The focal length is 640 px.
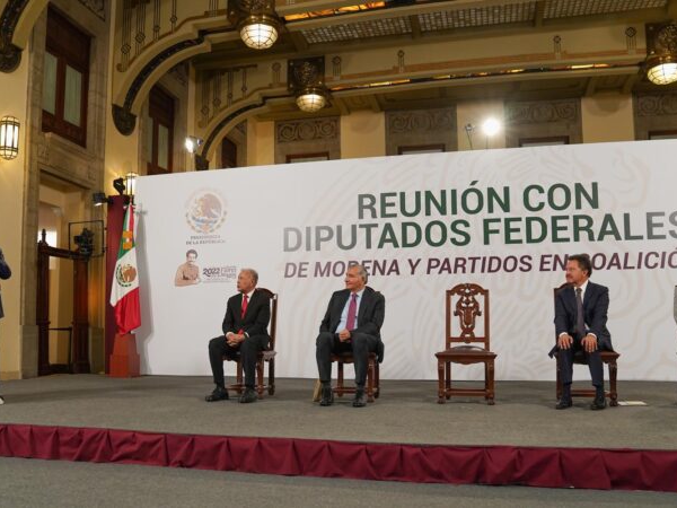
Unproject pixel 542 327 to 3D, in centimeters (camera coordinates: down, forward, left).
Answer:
(69, 601, -191)

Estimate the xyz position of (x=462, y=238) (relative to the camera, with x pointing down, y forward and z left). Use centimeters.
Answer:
(-15, 620, -119)

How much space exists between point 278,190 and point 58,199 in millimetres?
3606

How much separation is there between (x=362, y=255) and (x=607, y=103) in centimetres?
712

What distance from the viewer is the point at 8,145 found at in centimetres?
650

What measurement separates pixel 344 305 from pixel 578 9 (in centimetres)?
699

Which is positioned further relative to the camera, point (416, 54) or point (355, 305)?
point (416, 54)

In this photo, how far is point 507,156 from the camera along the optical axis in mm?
6227

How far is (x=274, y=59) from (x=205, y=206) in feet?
15.7

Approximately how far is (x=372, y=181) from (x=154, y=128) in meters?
4.97

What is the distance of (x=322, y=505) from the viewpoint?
2.42m

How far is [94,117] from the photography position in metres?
8.32

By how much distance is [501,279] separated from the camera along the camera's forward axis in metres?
6.11

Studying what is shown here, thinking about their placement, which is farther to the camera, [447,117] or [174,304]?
[447,117]

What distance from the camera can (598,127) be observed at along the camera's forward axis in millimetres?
11227

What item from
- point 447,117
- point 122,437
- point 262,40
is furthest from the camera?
point 447,117

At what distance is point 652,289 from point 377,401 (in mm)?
3016

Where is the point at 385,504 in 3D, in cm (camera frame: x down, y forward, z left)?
(96, 245, -18)

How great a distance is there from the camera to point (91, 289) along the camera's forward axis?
329 inches

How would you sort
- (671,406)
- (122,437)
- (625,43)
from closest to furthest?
(122,437) → (671,406) → (625,43)

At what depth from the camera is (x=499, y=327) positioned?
608cm

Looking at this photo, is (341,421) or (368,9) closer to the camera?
(341,421)

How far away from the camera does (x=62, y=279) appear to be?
856cm
